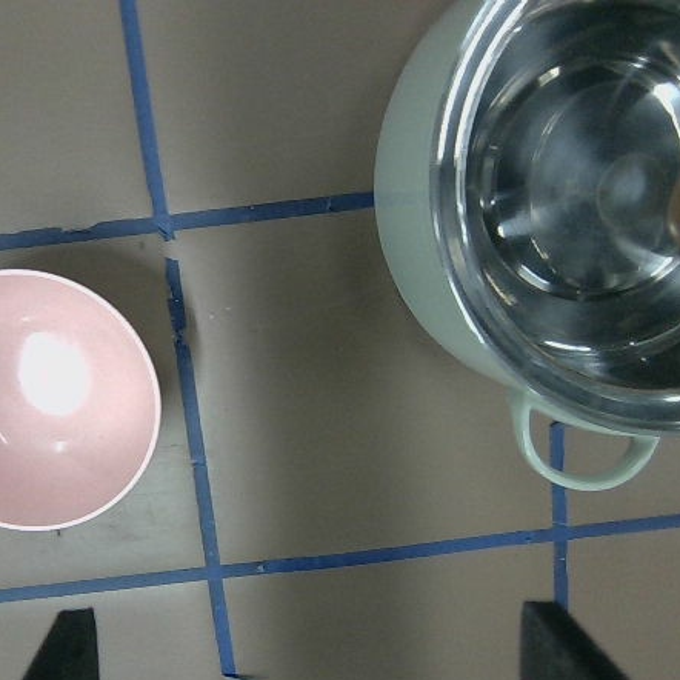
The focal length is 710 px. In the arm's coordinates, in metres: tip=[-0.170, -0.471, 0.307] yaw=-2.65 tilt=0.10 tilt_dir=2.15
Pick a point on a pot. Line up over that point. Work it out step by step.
Pot: pixel (557, 139)
Where the gripper would land: (264, 362)
Error right in the image ≈ 0.164 m
Error up in the image ≈ 0.135 m
Image right, in the arm's axes = (cos(yaw), sin(yaw)) = (cos(-2.65), sin(-2.65)) = (-0.882, -0.472)
Image up, in the arm's axes = (-sin(yaw), cos(yaw)) = (0.472, -0.882)
Move = error right · image right + error up · image up = 0.164 · (-0.882, -0.472) + 0.135 · (0.472, -0.882) = (-0.081, -0.196) m
Target = tip + move = (-0.170, -0.471) + (-0.081, -0.196) = (-0.251, -0.667) m
Distance to move = √((-0.081)² + (-0.196)²) = 0.212 m
Already lined up (within 0.02 m)? 0.212 ≥ 0.02, so no
